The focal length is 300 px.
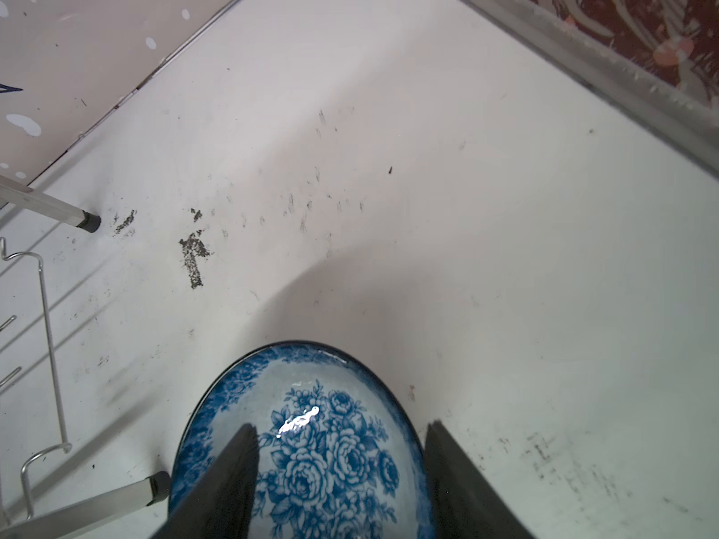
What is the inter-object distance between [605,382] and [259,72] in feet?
1.091

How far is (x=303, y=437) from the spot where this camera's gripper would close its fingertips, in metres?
0.081

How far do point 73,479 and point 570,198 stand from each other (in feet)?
1.236

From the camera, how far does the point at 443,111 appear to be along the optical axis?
218mm

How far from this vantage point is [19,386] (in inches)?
9.54

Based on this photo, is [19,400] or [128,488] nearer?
[128,488]

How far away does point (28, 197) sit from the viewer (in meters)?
0.221

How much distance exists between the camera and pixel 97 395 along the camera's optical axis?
22.2 centimetres

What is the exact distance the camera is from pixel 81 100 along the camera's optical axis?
0.328m

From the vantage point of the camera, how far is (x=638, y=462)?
14.6cm

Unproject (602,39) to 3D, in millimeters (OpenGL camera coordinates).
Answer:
(192, 171, -249)

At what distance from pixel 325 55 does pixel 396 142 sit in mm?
113

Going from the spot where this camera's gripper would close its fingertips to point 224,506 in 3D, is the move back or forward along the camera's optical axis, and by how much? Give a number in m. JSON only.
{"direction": "back", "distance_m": 0.025}

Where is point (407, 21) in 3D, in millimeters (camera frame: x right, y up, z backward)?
(39, 191, -249)

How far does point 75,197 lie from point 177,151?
5.00 inches

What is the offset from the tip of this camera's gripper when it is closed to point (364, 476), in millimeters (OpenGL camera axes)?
(9, -49, -60)

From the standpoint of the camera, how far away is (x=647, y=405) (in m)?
0.151

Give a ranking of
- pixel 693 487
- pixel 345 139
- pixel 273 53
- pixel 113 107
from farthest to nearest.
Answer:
pixel 113 107
pixel 273 53
pixel 345 139
pixel 693 487

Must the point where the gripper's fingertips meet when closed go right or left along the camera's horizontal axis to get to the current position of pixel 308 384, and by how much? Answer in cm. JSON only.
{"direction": "left", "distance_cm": 2.1}

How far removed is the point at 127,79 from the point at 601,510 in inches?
20.84

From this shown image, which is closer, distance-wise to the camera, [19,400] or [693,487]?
[693,487]

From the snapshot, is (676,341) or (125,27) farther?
(125,27)

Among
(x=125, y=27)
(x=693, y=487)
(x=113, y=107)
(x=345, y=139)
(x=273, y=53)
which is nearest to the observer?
(x=693, y=487)

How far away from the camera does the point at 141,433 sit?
20.5cm

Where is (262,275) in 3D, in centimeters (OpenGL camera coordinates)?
(-7.1, -0.4, -21.7)

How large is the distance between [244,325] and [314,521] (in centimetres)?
11.6

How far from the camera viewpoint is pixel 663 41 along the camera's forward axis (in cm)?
21.9
